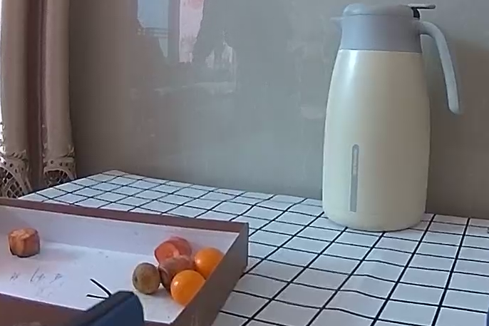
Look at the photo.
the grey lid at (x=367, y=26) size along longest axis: 9.4 centimetres
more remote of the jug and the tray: the jug
